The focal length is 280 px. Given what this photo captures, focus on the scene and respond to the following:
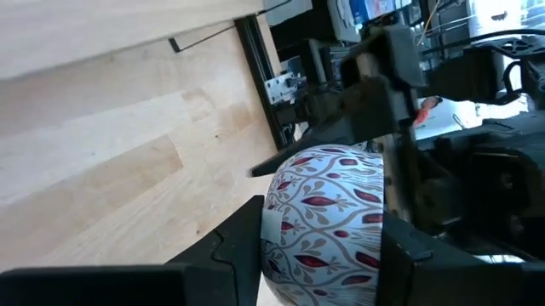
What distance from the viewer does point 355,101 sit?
0.151 m

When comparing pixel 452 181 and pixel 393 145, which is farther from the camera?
pixel 393 145

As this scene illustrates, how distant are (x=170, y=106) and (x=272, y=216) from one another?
1.060 ft

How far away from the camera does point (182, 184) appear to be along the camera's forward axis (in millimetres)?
358

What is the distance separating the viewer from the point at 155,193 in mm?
320

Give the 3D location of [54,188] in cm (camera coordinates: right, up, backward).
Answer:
(-18.6, -2.8, -23.1)

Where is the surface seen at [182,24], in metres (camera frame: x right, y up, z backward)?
(-0.064, 0.092, -0.191)

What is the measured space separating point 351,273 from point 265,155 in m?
0.502

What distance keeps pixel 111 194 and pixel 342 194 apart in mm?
267

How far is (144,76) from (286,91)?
374 millimetres

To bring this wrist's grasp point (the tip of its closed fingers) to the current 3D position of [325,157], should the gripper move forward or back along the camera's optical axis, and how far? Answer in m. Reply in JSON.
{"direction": "back", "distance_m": 0.018}

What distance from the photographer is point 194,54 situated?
1.402 feet

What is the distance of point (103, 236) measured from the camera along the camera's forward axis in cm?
25.9

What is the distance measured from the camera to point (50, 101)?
9.44 inches

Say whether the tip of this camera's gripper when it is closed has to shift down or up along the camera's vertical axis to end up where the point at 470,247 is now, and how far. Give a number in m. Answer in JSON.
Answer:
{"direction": "down", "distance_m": 0.027}

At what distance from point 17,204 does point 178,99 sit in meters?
0.216

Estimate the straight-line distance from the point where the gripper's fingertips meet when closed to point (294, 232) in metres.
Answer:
0.032

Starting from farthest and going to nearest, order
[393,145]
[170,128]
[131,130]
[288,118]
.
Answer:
[288,118], [170,128], [131,130], [393,145]

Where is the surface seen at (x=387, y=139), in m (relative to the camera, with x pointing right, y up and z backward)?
(0.062, 0.009, -0.152)

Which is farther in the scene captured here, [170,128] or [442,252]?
[170,128]

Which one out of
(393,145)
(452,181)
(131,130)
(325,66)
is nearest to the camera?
(452,181)

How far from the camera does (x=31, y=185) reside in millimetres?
217

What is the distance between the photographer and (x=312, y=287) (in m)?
0.077

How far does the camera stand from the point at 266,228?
8.4 cm

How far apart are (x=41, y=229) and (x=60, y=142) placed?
74mm

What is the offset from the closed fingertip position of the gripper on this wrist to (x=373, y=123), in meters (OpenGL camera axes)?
(0.039, 0.035, -0.027)
